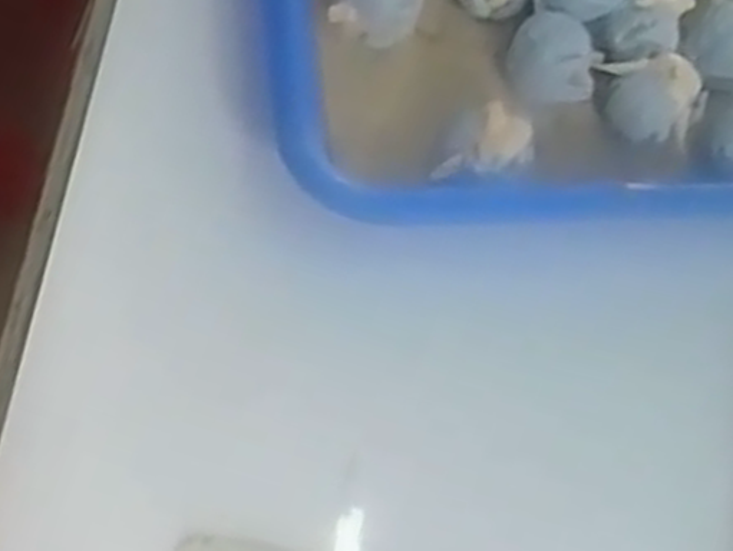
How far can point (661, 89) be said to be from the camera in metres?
0.35

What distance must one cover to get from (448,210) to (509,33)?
0.08 meters

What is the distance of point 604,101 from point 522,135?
0.04 m

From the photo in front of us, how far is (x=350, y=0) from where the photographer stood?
0.35 m

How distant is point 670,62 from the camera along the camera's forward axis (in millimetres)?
349

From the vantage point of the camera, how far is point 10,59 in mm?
947

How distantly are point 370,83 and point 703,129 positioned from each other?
0.335ft

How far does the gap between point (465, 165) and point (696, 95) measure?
0.08m

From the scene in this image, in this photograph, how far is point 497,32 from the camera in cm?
36.2

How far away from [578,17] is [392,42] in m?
0.06

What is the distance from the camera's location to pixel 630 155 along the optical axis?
1.178ft

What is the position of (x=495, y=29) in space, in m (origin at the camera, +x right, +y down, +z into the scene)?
(0.040, -0.077, 0.362)

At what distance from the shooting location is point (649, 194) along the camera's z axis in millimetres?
330

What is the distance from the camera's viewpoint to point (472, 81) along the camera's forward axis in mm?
355

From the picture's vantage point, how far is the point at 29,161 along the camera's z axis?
1019 millimetres

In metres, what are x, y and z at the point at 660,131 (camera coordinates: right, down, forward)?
(0.090, -0.044, 0.354)

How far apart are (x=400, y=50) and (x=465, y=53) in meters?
0.02

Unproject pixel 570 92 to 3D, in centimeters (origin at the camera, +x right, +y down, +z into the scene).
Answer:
(6.3, -5.6, 35.7)
